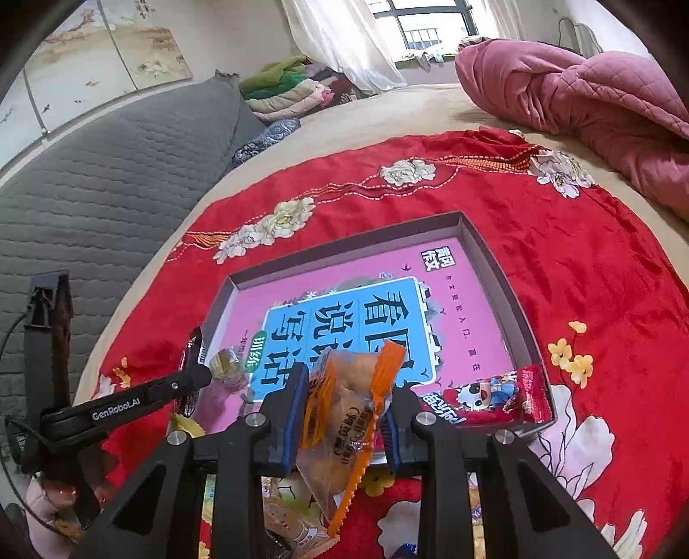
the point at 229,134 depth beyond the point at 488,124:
584 millimetres
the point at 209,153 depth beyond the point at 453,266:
704 millimetres
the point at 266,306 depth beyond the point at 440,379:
125 millimetres
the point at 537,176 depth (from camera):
280 millimetres
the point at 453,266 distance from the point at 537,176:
242 millimetres
